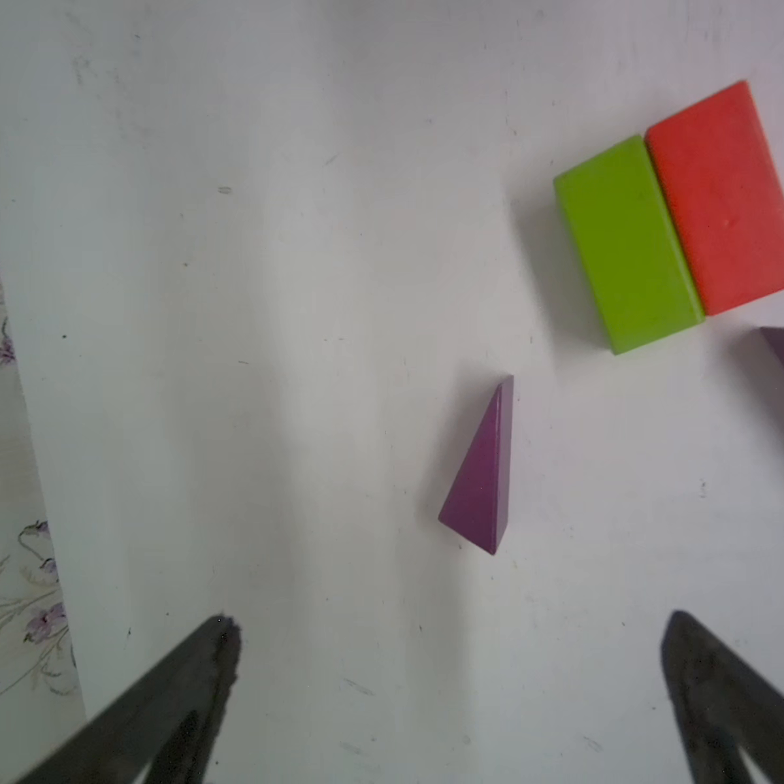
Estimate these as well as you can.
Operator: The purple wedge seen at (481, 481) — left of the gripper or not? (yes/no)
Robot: no
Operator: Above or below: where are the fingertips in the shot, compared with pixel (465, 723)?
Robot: above
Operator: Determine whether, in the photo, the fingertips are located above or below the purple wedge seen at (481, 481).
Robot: below
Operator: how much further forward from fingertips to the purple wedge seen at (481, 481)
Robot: approx. 0.074 m
